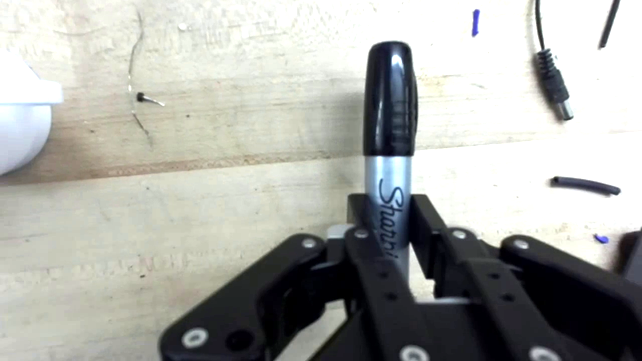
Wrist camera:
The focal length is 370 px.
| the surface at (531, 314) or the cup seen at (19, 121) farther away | cup seen at (19, 121) |
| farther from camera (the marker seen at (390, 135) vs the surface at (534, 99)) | surface at (534, 99) |
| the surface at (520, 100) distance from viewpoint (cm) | 21.6 |
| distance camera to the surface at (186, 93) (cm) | 19.1 |
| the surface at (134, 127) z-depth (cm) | 19.1 |
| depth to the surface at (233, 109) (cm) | 19.6 |
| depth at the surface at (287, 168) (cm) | 20.5 |
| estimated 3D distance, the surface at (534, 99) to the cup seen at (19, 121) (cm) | 26.3 |
